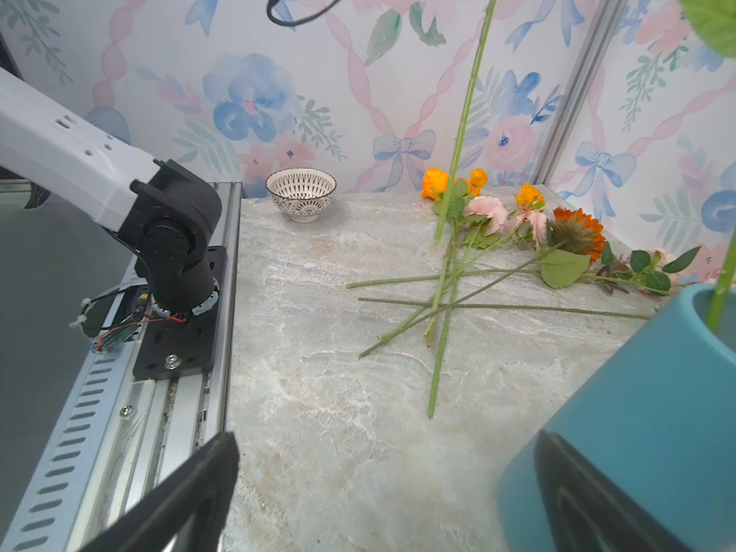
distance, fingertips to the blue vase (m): 0.137
